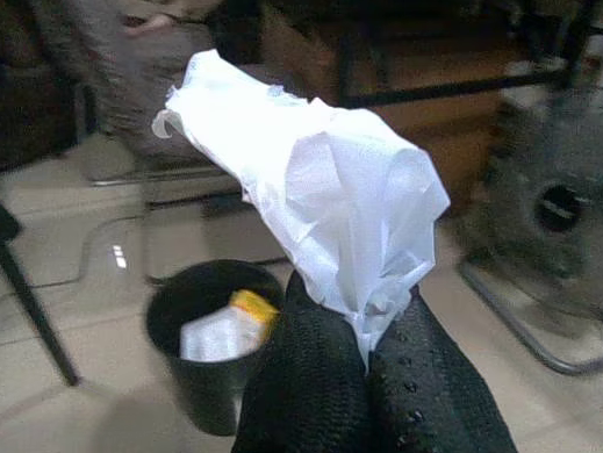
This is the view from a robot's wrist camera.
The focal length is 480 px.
Let me know the depth of the spot at (155, 160). [m] Leave out the unit. Answer: 1.013
Which sits closer to the camera, the spot at (407, 362) or the spot at (580, 127), in this frame? Answer: spot at (407, 362)
Depth-wise, which is further back, the spot at (514, 335) or the spot at (364, 175)? Answer: spot at (514, 335)
Taking depth into account, what's the distance between the spot at (547, 73) and the spot at (155, 160), in m? Leave out the unit. Answer: 0.921
